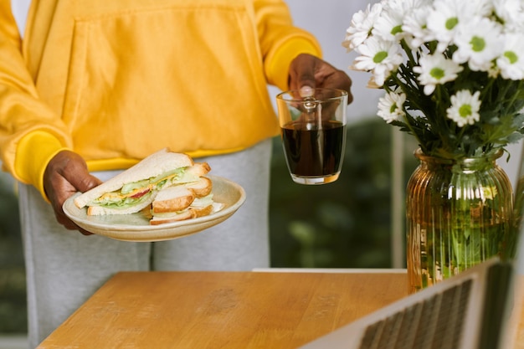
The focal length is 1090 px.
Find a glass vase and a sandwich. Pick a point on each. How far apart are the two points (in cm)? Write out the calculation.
Glass vase: at (454, 216), depth: about 116.1 cm
Sandwich: at (141, 184), depth: about 136.4 cm
Offset in the image plane: about 35.6 cm
Depth offset = 136.4 - 116.1 = 20.3 cm
Total distance = sqrt(offset in the image plane^2 + depth offset^2) = sqrt(35.6^2 + 20.3^2) = 41.0 cm
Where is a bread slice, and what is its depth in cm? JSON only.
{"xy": [141, 173], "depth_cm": 135.8}
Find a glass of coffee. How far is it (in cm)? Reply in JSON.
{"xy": [313, 133], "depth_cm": 132.3}
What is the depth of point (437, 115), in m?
1.136
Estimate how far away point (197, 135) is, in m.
1.591
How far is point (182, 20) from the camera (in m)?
1.570
